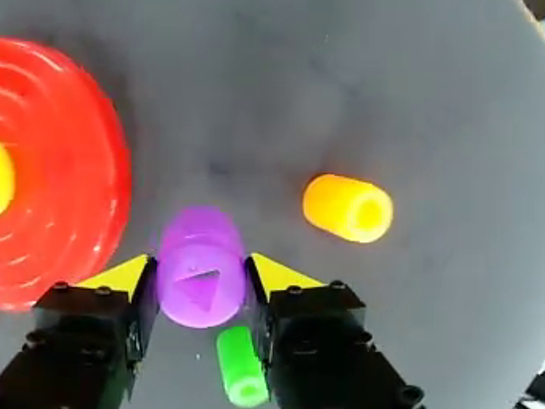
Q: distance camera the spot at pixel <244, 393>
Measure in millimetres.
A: about 157 millimetres
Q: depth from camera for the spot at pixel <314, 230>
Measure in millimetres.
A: about 207 millimetres
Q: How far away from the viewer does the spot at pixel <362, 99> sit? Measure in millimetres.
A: about 200 millimetres
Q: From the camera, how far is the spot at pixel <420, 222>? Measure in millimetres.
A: about 224 millimetres
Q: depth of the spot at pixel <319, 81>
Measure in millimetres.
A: about 192 millimetres
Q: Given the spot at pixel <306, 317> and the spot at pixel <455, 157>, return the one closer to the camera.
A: the spot at pixel <306, 317>
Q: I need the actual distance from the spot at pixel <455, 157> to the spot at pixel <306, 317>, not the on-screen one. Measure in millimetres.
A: about 201 millimetres
